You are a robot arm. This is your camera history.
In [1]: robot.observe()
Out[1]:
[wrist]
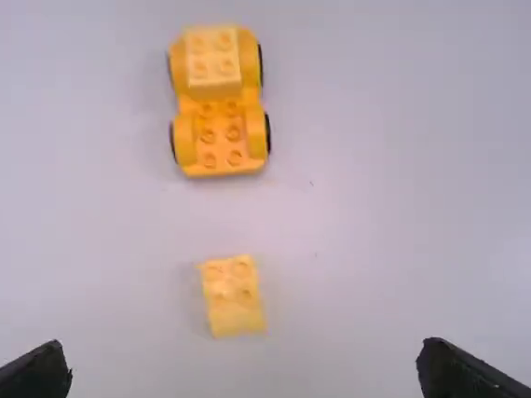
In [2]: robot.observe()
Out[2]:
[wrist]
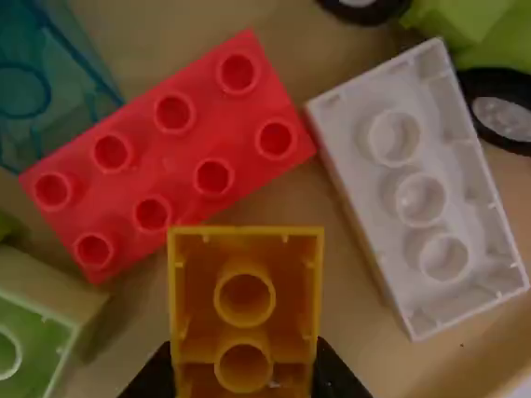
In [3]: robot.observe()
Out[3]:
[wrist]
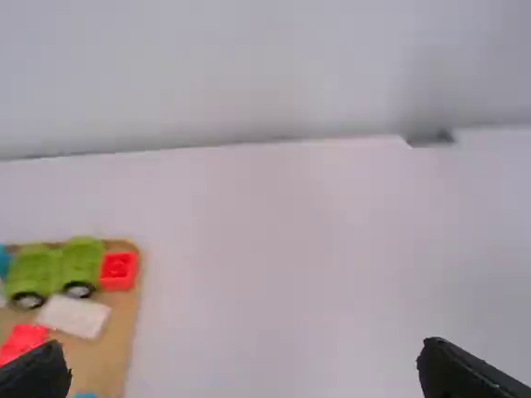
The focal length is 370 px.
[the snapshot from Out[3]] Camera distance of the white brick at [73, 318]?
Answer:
I'd say 33.9 cm.
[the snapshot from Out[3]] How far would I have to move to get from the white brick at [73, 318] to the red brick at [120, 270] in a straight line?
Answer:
Estimated: 6.1 cm.
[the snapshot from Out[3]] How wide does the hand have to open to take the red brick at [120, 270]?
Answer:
My estimate is 3.7 cm.
